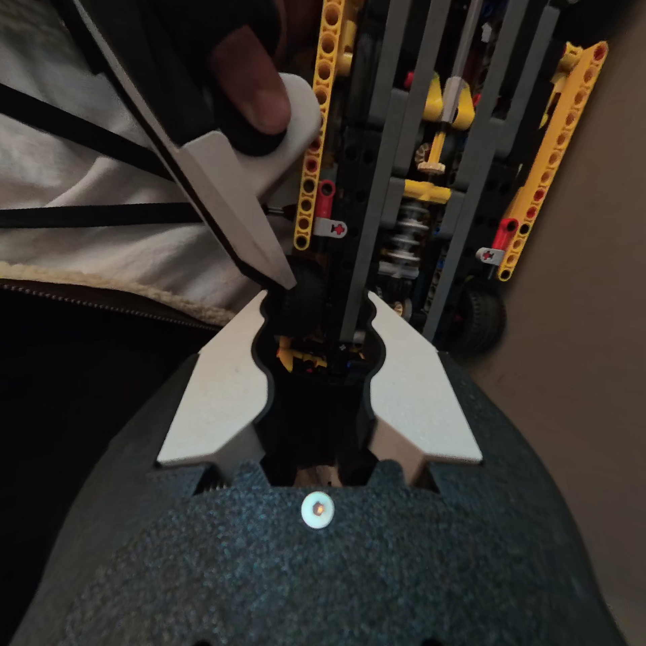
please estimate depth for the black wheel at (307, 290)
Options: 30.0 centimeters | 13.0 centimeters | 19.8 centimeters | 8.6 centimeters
13.0 centimeters
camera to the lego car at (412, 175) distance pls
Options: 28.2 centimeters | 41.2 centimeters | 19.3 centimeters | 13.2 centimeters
13.2 centimeters
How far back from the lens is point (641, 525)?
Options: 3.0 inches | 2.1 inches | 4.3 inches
4.3 inches
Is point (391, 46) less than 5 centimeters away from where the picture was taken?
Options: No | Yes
No
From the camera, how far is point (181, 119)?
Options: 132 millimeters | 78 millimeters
78 millimeters
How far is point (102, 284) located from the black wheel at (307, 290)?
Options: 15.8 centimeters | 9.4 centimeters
15.8 centimeters
